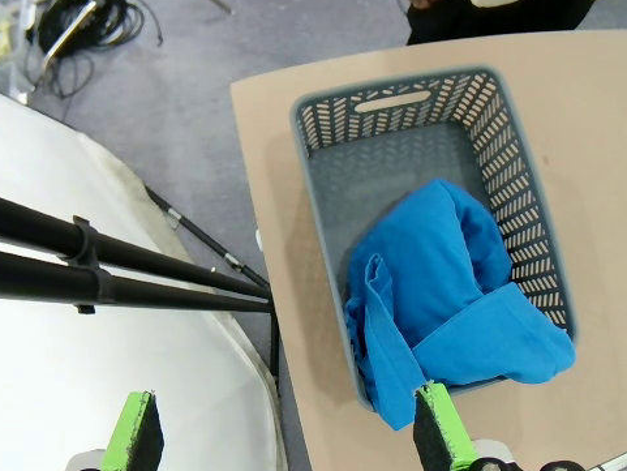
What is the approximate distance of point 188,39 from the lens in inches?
62.80

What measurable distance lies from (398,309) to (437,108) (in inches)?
9.34

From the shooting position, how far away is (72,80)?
63.17 inches

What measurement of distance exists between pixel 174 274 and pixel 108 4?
1635mm

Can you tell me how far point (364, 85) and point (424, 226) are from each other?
0.489 feet

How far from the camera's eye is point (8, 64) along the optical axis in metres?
1.469

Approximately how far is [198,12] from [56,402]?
1516mm

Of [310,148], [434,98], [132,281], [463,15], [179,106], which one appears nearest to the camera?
[132,281]

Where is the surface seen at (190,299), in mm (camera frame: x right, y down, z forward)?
(-143, 73, 535)

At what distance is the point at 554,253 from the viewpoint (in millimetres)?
413

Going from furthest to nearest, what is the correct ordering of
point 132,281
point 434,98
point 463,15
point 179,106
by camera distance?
point 179,106 → point 463,15 → point 434,98 → point 132,281

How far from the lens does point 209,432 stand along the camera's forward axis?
0.887 meters

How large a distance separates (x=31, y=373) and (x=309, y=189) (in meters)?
0.430

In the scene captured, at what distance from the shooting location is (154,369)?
0.830m

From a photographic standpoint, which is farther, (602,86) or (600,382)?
(602,86)

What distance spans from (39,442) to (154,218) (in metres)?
1.066

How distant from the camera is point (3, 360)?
479mm

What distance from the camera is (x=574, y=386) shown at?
509 millimetres

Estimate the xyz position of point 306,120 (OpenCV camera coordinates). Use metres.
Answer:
(-0.007, -0.118, 0.477)

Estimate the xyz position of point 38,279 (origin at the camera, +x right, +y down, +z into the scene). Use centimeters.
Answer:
(-16.1, 2.4, 24.4)

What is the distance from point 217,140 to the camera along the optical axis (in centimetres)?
152.3

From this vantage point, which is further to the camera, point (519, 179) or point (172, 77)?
point (172, 77)

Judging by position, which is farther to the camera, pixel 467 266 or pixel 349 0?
pixel 349 0
